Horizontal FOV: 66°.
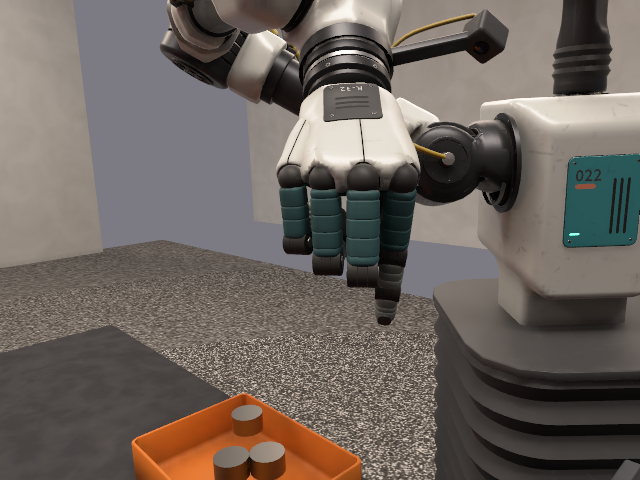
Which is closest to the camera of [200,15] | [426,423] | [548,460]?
[200,15]

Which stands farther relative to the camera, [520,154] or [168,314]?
[168,314]

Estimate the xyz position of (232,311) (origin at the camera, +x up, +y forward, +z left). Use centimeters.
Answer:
(-57.5, 395.6, 70.3)

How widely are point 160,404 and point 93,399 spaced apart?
116 millimetres

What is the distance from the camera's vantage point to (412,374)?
2.708m

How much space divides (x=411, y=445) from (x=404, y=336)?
1.242 meters

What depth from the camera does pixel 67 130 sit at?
6.398 m

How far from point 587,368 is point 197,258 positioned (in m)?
5.887

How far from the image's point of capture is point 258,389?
8.564ft

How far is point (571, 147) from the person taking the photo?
0.568 m

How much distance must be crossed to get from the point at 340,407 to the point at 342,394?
0.430 feet

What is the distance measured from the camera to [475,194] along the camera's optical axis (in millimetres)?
5947

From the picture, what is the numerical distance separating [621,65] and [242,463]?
540.8 cm

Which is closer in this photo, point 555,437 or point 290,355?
point 555,437

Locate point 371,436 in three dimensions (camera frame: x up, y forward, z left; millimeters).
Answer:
(-852, 2135, -223)

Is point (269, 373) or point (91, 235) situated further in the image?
point (91, 235)

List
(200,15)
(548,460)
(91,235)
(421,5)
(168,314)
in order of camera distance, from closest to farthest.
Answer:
(200,15)
(548,460)
(168,314)
(421,5)
(91,235)

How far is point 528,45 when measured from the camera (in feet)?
17.175

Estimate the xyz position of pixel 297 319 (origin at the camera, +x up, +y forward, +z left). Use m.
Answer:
(-0.597, 3.696, 0.169)

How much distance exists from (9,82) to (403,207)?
23.153 feet

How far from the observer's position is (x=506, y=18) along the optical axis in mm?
5364

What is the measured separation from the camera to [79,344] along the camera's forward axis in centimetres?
101.1

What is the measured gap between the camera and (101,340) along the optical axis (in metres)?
1.029
